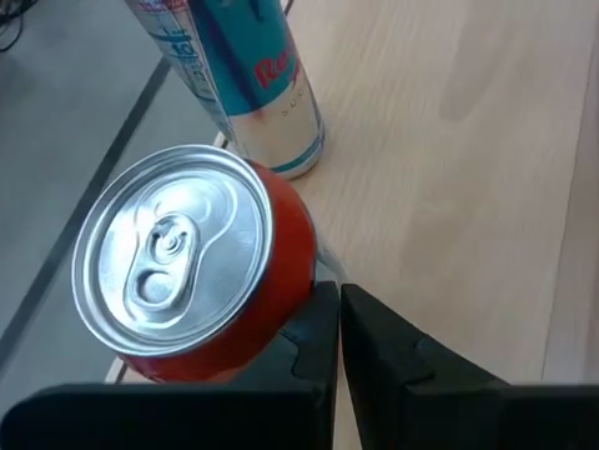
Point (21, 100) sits 73 inches from the camera.
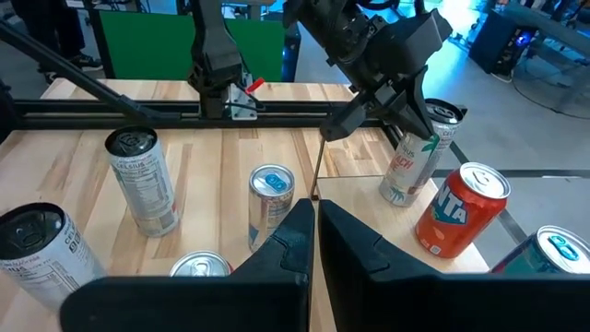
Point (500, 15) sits 114 inches from the camera.
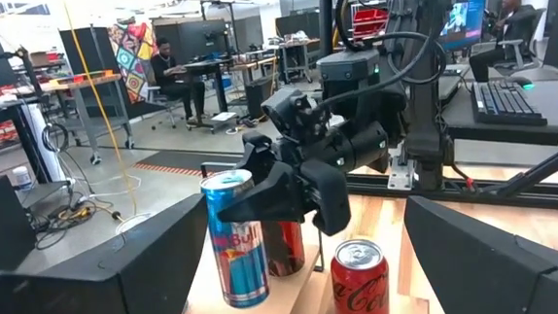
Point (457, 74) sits 47 inches from the camera.
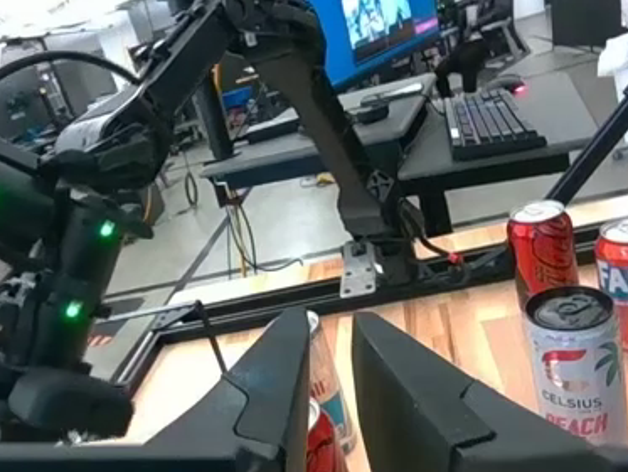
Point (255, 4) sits 19 inches from the camera.
